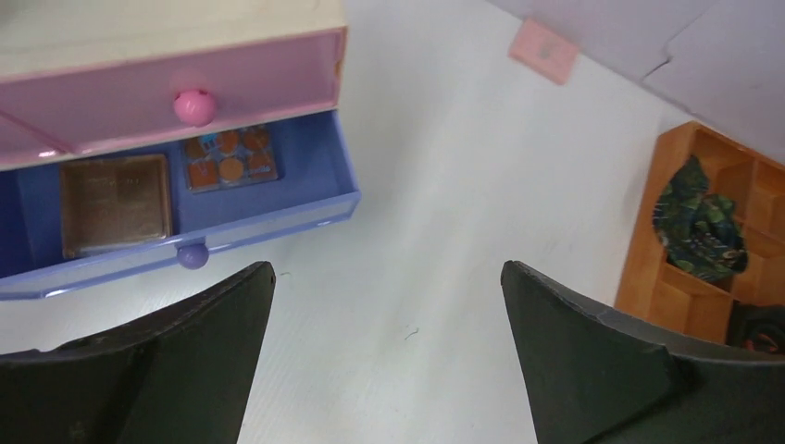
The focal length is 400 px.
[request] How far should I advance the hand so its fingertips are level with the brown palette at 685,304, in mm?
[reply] 125 millimeters.
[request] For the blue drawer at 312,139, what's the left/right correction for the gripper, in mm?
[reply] 62 millimeters left.
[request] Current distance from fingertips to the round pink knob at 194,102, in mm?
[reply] 127 millimeters.
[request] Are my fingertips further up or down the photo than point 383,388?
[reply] Up.
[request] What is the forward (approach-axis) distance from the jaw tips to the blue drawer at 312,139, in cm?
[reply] 17.5 centimeters.
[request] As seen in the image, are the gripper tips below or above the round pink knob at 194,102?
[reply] Below.
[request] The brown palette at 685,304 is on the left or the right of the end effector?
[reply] Right.
